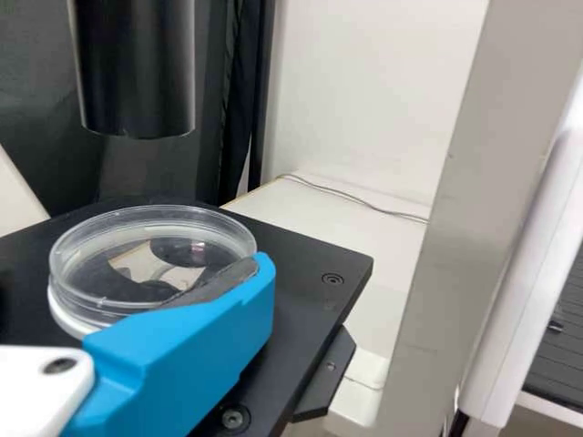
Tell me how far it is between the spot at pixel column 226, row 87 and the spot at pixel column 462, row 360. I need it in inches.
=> 34.9 inches
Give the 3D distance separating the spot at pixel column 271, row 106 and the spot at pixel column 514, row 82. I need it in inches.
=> 34.1 inches
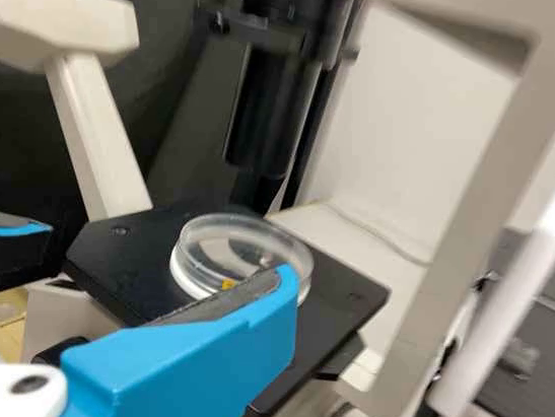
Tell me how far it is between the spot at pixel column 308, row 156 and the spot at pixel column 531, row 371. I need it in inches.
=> 30.9 inches
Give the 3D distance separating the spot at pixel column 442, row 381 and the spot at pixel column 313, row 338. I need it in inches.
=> 3.2 inches
